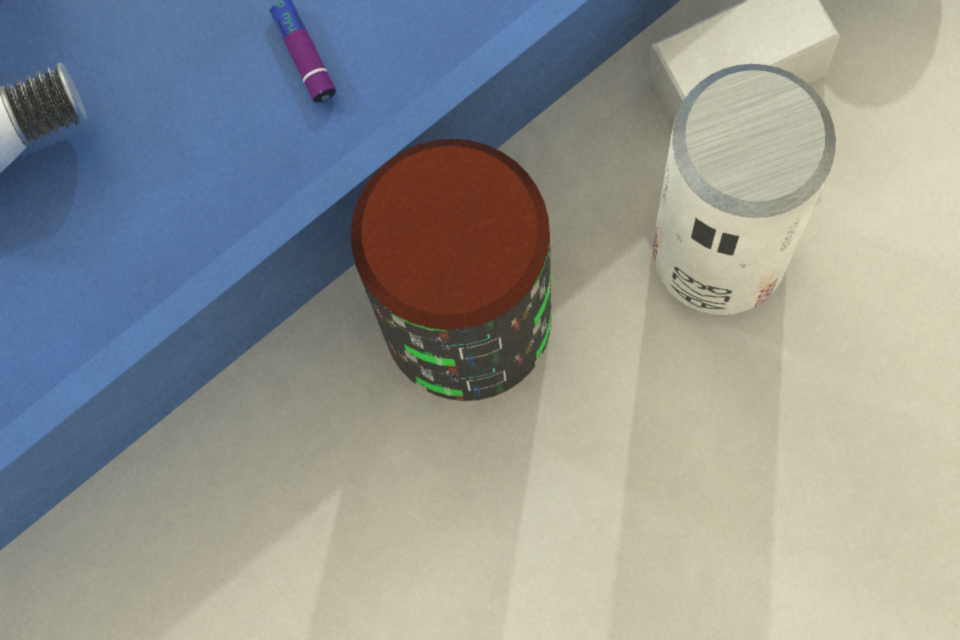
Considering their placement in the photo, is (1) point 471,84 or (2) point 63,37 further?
(2) point 63,37

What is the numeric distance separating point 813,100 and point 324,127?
224mm

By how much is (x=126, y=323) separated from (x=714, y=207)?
25.5 centimetres

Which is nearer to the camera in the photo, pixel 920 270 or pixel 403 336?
pixel 403 336

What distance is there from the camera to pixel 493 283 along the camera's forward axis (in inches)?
23.02

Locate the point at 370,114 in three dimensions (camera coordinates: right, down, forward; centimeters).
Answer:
(-4.4, -8.3, 72.8)

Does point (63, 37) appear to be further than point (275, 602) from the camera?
Yes

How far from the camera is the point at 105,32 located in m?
0.742

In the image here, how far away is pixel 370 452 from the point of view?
69.7cm

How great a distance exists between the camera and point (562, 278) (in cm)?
71.1

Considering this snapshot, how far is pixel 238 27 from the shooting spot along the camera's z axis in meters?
0.740

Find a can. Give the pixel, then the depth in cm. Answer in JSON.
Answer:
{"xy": [740, 186], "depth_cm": 57.7}

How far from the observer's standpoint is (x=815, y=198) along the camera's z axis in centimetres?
59.1

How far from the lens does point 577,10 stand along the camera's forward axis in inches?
25.99

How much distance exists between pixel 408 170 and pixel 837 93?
0.216 meters

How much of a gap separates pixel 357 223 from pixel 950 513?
258 mm

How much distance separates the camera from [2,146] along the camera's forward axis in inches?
27.46

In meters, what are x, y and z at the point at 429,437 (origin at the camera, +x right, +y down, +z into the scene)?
(-0.020, 0.046, 0.697)
